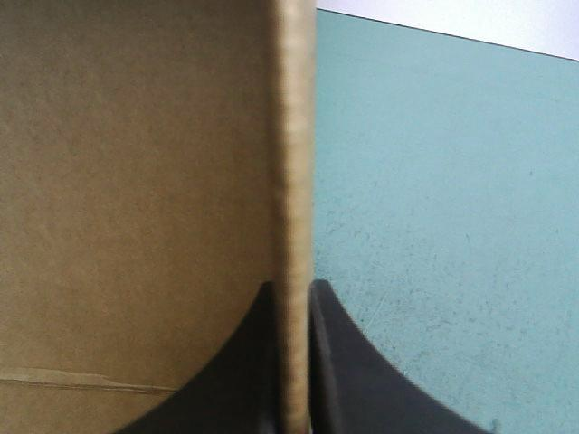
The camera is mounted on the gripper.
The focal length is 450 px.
camera distance: pixel (439, 371) less than pixel (186, 165)? (yes/no)
no

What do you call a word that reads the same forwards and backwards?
It is called a palindrome.

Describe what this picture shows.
A close-up of brown cardboard, with a blurry pale edge running down it, beside a plain blue-green surface with a dark shadow on it.

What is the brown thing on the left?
It looks like part of a cardboard box.

Does the camera see pixel (410, 317) from a shorter distance than the box located at (137, 181)? (yes/no)
no

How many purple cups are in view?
None

